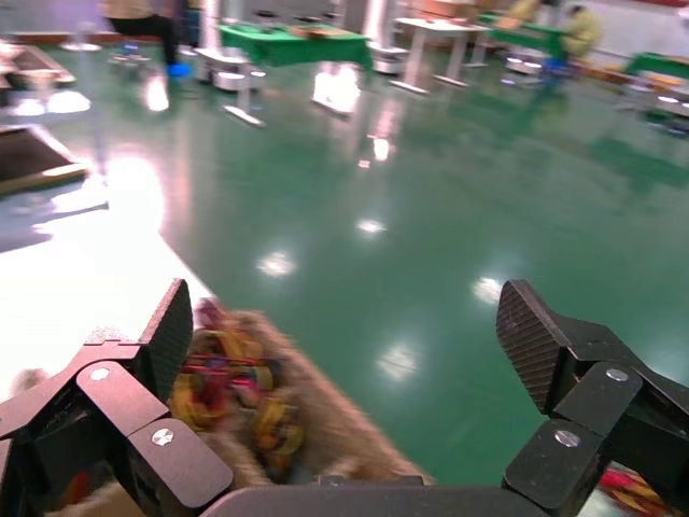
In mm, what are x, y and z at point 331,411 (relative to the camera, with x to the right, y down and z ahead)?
(-13, 137, 419)

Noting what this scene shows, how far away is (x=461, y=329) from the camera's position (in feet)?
6.321

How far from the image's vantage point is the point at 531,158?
3578mm

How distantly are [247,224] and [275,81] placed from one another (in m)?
2.750

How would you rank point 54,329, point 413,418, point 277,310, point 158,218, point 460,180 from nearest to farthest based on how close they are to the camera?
1. point 54,329
2. point 413,418
3. point 277,310
4. point 158,218
5. point 460,180

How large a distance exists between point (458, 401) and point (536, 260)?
1.111 metres

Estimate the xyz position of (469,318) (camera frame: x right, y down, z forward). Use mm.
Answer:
(516, 248, 1985)

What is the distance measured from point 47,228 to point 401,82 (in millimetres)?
4142

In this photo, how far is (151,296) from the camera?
0.870 meters

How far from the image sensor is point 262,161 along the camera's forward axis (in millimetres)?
3038

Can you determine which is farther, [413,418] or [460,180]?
[460,180]

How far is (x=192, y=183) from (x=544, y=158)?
2.559 m

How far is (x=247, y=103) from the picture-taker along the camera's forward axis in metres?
3.747

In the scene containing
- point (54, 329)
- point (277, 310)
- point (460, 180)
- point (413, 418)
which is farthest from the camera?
point (460, 180)

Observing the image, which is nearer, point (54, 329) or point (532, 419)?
point (54, 329)

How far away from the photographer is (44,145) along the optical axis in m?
1.775

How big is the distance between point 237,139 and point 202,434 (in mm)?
3155

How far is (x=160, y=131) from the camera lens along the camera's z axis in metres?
3.273

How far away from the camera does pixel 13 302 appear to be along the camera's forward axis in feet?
2.648

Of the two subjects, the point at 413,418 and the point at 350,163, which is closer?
the point at 413,418

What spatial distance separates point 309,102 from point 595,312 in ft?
9.724

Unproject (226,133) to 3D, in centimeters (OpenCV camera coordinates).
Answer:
(-86.2, -91.3, 337.2)

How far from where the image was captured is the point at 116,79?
166.06 inches
